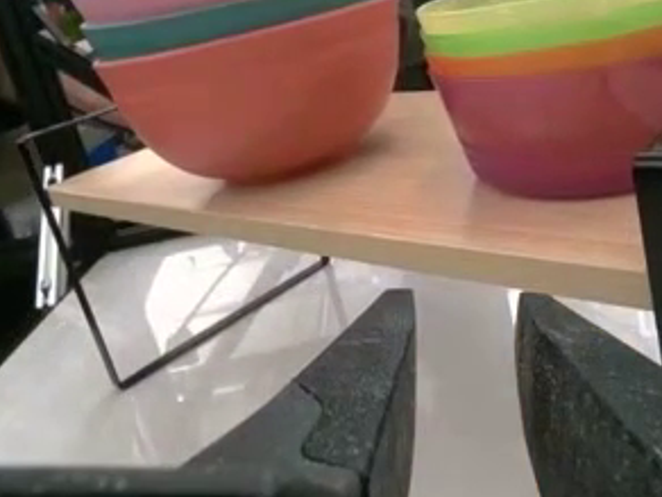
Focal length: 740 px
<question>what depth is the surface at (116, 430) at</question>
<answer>Approximately 45.7 cm.</answer>
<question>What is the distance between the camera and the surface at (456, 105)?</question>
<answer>Looks like 25.2 cm.</answer>
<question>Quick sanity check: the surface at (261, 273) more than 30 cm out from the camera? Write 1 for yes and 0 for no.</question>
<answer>1</answer>
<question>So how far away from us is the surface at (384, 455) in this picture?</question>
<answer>I'd say 7.2 cm.</answer>
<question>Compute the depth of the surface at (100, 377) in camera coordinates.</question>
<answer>That's 53.4 cm.</answer>
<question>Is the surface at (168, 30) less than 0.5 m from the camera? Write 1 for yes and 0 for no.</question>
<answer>1</answer>
